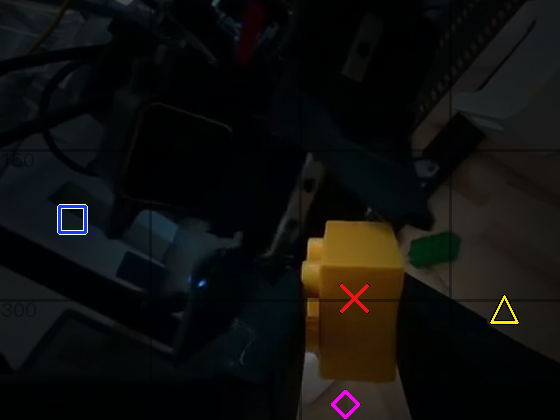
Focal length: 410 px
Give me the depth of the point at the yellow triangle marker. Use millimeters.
377
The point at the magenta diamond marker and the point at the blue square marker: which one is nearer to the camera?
point at the magenta diamond marker
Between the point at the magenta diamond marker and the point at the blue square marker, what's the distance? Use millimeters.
4874
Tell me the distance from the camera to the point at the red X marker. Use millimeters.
93
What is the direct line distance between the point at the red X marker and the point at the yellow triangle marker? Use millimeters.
357
